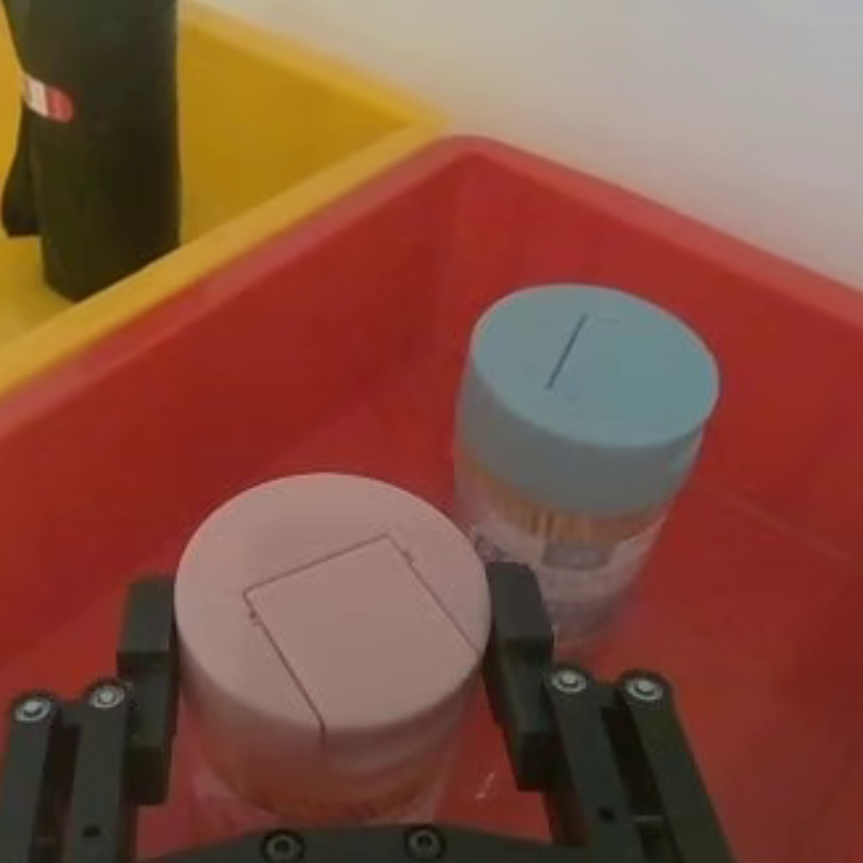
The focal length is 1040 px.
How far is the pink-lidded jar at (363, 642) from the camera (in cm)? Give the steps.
Actual size ≈ 4.7 cm
Edges: (180, 652), (486, 637)
Size in pixels = √((486 − 180)² + (652 − 637)²) = 306 px
Depth = focal length × actual size / size in pixels = 1040 × 4.7 / 306 = 16.0 cm
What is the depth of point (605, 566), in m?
0.214
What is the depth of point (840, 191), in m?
0.282
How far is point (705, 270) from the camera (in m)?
0.259
